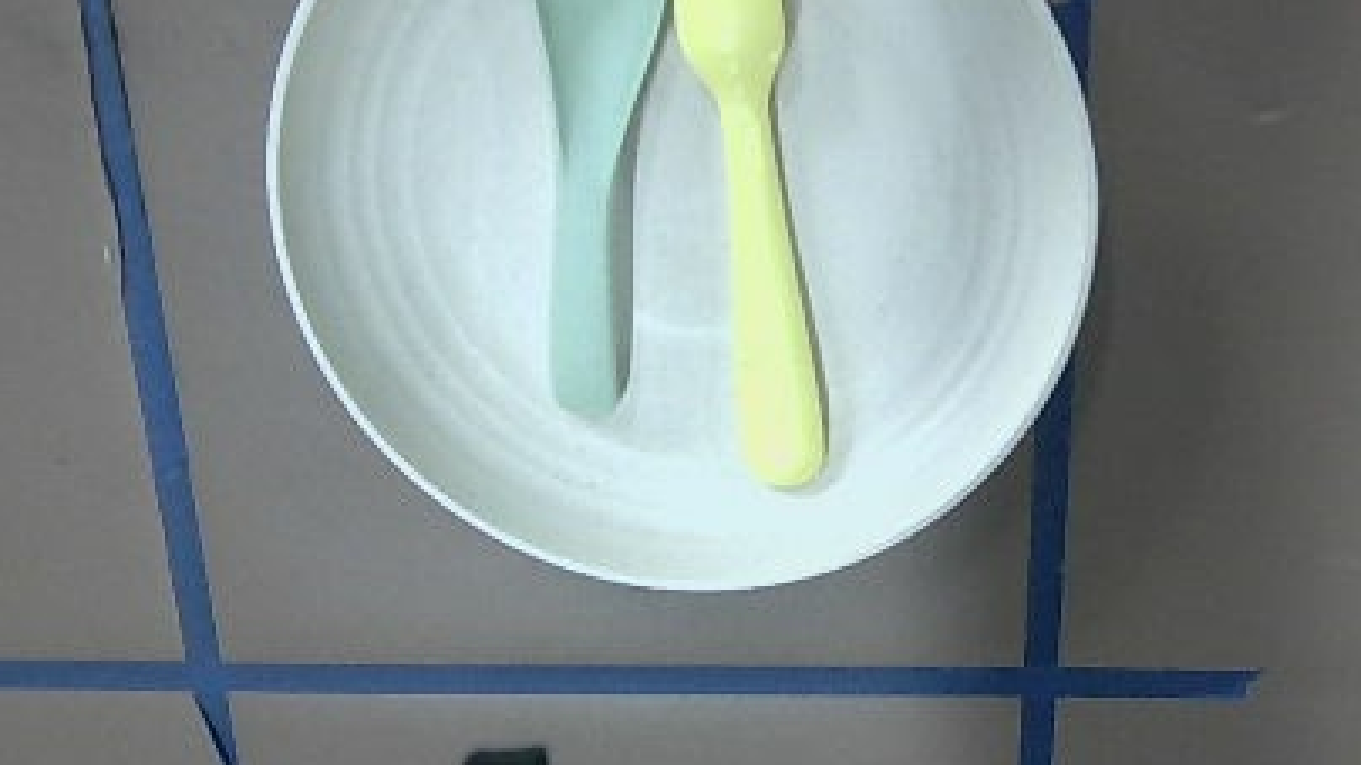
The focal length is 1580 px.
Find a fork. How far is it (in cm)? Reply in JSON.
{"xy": [729, 8], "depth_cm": 36.5}
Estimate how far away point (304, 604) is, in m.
0.442
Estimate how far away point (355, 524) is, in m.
0.435
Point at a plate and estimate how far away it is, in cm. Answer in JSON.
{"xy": [931, 102], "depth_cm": 38.8}
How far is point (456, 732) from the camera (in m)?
0.458
